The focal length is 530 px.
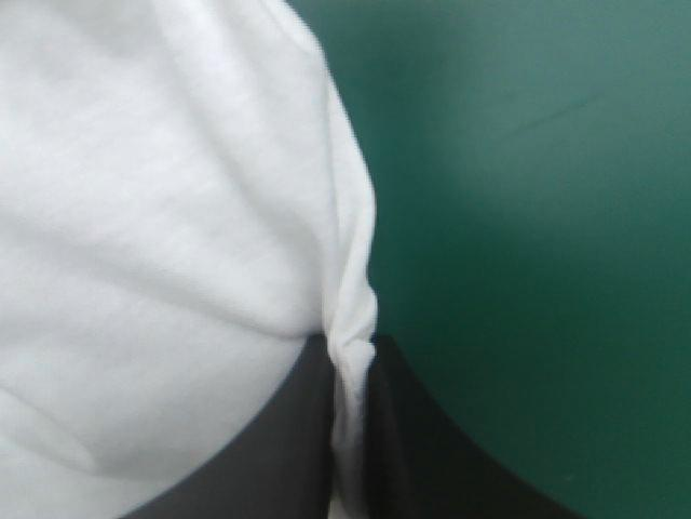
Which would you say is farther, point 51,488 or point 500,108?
point 51,488

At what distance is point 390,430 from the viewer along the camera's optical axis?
82mm

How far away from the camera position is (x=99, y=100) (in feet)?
0.326

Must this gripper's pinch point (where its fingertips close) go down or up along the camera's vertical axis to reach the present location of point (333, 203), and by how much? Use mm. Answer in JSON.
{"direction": "up", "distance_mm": 38}

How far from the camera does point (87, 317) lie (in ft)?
0.372

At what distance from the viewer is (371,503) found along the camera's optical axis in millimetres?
102

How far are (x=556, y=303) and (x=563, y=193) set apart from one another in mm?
23

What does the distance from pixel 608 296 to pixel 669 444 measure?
4.0 cm

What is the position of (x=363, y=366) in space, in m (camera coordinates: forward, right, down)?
(0.103, 0.004, 0.025)

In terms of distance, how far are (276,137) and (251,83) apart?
1.0 centimetres

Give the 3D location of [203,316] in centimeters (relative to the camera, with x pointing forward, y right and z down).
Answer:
(11.3, -3.0, 1.7)

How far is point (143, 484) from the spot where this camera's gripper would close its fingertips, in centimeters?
5.8

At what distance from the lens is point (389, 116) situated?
0.094 metres

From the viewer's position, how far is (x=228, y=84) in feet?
0.315

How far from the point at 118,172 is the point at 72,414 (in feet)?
0.190

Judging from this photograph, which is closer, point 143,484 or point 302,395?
point 302,395

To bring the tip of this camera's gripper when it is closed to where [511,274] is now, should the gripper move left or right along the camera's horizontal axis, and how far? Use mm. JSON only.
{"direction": "right", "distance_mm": 31}

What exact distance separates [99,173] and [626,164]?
96 mm

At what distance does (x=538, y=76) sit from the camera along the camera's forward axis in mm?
90

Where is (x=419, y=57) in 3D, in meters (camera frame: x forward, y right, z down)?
(0.090, 0.013, -0.030)

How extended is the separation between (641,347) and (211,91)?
0.319 feet

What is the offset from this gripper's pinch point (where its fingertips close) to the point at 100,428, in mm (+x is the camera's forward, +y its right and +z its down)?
(0, -57, 12)

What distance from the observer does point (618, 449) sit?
11.7cm

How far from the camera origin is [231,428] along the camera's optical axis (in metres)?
0.123
